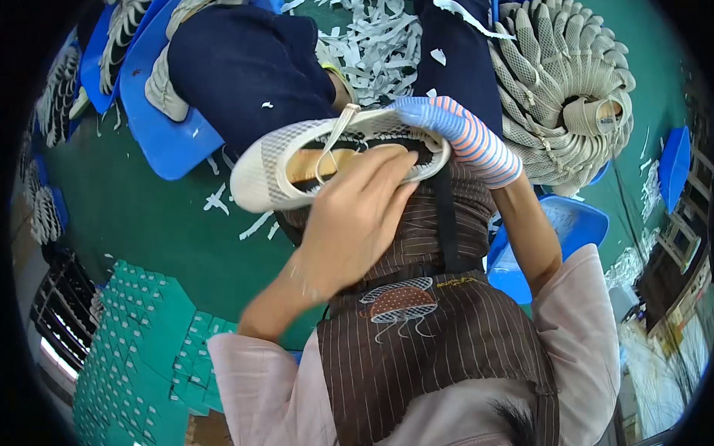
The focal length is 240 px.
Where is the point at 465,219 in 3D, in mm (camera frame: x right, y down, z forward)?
(162, -5, 324)

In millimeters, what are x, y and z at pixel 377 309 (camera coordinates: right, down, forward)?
(20, 90, 232)

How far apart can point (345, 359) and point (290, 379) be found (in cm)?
6.8

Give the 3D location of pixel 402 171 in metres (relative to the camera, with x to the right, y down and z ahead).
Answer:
(0.035, -0.040, 0.177)

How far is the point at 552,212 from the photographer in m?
0.706

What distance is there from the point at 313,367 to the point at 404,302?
0.383ft

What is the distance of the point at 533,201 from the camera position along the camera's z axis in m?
0.205

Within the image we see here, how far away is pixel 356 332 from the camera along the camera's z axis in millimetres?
210

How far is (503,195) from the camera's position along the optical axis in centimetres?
22.4

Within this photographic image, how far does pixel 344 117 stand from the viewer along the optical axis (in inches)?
7.82

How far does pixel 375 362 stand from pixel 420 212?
0.655 feet

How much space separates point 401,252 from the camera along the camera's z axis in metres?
0.290

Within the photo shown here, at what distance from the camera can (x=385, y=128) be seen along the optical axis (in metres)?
0.232

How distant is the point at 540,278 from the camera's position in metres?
0.260

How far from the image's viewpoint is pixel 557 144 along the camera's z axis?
33.5 cm

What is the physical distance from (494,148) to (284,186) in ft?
0.656
